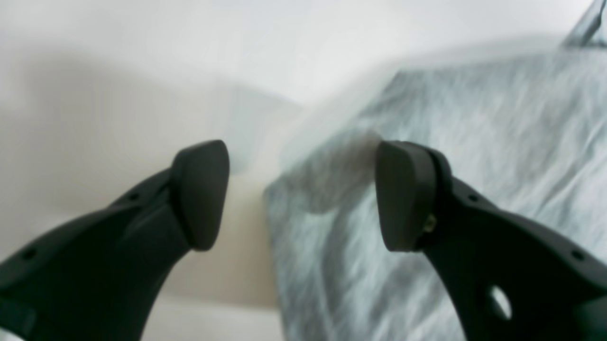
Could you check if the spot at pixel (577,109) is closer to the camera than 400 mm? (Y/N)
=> Y
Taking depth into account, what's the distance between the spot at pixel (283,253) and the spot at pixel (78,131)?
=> 100 mm
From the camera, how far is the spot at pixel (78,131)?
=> 103 mm
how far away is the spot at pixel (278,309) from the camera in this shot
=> 127 mm
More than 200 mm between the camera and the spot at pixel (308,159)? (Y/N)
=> N
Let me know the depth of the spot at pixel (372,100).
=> 128 mm
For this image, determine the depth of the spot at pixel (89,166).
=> 104 mm
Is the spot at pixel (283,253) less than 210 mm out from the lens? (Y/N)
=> Y
